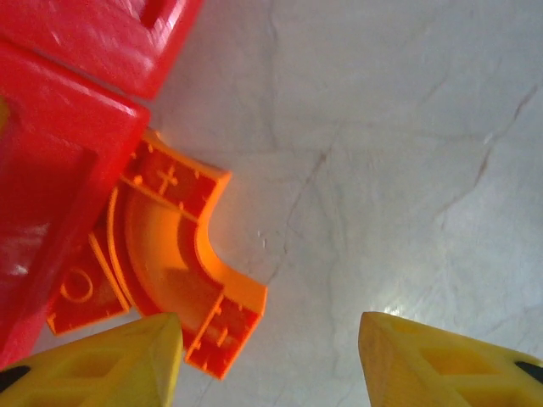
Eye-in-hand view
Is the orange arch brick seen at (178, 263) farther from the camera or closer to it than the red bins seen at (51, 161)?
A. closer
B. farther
B. farther
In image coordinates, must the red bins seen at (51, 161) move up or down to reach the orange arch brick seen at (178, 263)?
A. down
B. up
A. down
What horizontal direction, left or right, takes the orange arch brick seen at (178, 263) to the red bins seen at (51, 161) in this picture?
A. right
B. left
B. left
